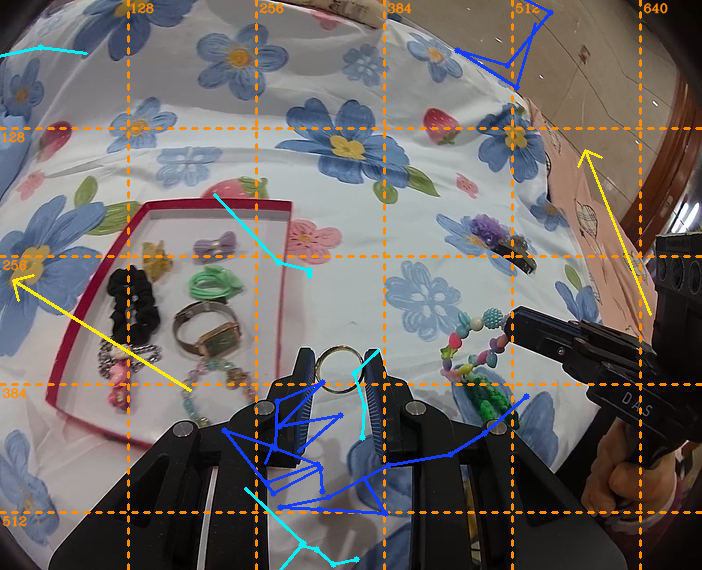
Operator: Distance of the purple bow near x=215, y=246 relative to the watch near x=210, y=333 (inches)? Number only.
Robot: 4.4
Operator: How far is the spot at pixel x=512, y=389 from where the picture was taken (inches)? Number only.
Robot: 9.4
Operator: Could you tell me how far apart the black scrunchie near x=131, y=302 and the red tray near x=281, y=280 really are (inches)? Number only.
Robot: 6.2
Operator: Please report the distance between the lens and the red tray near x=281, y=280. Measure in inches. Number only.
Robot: 10.7
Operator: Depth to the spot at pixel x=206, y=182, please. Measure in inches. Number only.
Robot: 14.2
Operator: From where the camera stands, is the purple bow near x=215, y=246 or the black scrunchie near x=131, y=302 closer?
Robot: black scrunchie
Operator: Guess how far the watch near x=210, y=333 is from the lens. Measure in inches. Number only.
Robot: 7.6
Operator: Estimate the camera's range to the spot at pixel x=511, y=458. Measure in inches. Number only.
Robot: 2.1
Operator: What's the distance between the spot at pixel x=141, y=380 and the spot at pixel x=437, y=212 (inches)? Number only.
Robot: 19.7
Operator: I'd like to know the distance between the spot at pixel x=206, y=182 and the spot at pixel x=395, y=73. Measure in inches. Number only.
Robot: 19.3
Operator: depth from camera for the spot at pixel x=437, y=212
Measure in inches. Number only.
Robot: 18.1
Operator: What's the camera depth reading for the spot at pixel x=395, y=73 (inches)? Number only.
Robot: 18.7
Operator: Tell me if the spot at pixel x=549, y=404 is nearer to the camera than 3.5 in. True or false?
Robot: false
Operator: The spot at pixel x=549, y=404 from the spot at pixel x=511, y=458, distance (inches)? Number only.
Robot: 10.4
